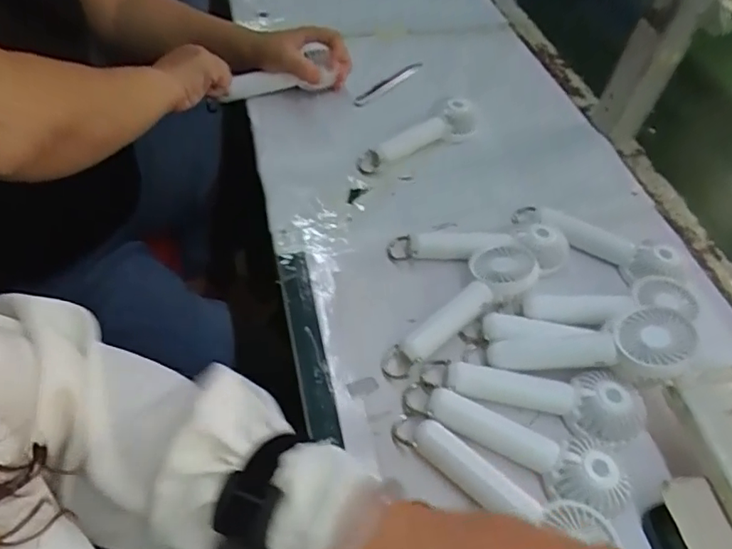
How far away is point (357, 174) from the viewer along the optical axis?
1.928 ft

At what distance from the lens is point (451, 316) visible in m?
0.457

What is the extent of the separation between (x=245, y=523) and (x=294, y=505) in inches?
1.11

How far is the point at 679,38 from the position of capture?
57.4cm

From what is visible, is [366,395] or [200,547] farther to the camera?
[366,395]

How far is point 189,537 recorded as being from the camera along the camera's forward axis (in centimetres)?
30.0

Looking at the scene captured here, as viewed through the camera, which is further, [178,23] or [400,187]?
[178,23]

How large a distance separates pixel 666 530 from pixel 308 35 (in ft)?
1.996

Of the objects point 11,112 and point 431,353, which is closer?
point 11,112

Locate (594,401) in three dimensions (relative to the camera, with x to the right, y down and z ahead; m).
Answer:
(0.168, 0.094, 0.407)

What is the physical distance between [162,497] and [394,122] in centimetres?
53.0

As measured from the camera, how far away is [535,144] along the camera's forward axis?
66.6 centimetres

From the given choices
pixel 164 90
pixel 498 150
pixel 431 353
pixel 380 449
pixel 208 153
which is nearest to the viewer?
pixel 380 449

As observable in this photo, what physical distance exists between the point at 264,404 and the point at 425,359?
5.94 inches

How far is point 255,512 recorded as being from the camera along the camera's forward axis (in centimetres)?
27.8

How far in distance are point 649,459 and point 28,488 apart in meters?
0.401

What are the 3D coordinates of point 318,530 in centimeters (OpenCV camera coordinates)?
(-2.3, 12.5, 26.9)

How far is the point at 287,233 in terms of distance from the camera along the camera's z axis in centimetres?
52.3

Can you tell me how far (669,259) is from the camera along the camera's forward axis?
50.9 cm

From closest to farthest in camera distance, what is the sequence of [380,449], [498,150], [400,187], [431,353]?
1. [380,449]
2. [431,353]
3. [400,187]
4. [498,150]

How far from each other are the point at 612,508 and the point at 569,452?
4.2 cm

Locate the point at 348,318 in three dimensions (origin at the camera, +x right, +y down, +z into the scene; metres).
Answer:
(-0.015, 0.038, 0.478)

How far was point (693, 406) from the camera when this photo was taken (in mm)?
392
